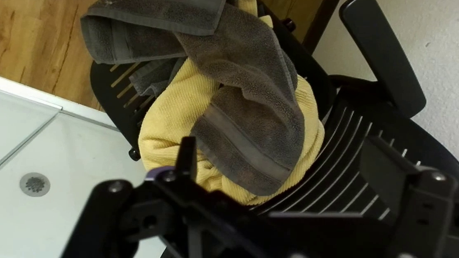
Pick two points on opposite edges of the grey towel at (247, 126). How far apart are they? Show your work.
Real size: about 38.3 cm
Edge pixels: (228, 4), (258, 194)
Size in the image = sqrt((258 - 228)^2 + (194 - 4)^2) = 192 px
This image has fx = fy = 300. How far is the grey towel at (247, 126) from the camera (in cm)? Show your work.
Distance from the camera = focal length * real size / size in the image = 300 * 38.3 / 192 = 59.8 cm
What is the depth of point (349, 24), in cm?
45.9
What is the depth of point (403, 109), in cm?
50.8
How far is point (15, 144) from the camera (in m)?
0.851
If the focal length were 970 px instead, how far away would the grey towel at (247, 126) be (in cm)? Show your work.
Distance from the camera = focal length * real size / size in the image = 970 * 38.3 / 192 = 193.5 cm
